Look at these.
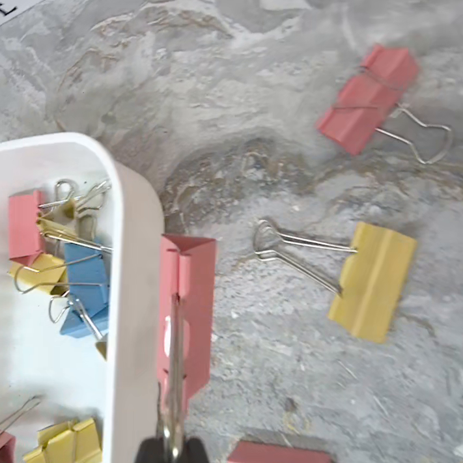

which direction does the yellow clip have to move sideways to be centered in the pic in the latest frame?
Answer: left
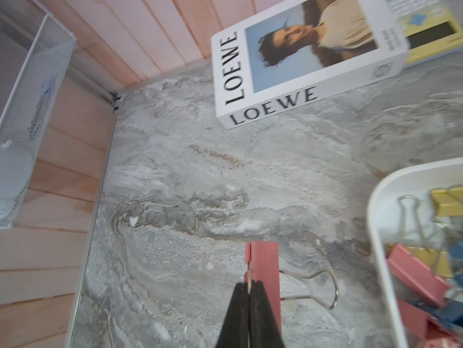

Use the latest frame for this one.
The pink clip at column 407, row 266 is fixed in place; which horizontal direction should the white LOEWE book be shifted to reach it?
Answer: right
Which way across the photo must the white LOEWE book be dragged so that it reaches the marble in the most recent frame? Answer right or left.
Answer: left
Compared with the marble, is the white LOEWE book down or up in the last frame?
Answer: up
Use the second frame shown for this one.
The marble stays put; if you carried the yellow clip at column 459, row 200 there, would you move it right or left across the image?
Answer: left
